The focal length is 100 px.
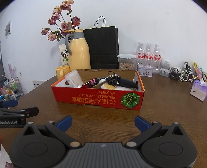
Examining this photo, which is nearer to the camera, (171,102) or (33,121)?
(33,121)

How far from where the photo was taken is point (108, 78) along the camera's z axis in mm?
353

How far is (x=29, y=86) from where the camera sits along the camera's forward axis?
1255mm

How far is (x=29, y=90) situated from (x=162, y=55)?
6.192ft

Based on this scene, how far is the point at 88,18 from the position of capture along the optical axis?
60.6cm

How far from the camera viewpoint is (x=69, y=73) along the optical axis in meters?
0.404

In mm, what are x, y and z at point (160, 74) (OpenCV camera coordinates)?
(432, -140, 628)

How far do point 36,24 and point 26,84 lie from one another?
1031 millimetres

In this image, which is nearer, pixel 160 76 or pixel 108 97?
pixel 108 97

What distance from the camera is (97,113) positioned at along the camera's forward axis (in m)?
0.300

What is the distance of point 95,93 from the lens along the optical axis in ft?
0.985

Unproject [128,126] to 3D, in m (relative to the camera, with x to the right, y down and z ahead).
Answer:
(0.066, 0.091, 0.245)

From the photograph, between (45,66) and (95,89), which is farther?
(45,66)

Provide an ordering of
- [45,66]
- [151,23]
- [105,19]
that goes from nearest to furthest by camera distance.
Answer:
[151,23]
[105,19]
[45,66]

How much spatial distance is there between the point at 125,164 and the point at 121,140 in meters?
0.189

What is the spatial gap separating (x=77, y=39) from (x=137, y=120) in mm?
561

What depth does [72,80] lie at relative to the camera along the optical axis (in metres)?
0.405

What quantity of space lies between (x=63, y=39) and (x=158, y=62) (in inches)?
33.35

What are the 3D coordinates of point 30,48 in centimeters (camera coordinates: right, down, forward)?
(-96.3, -59.4, 89.5)

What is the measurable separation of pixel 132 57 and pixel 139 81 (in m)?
0.272

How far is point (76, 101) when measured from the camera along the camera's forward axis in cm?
33.5

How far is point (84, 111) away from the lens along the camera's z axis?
0.308m

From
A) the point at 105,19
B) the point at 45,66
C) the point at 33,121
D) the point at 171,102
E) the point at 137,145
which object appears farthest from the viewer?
the point at 45,66
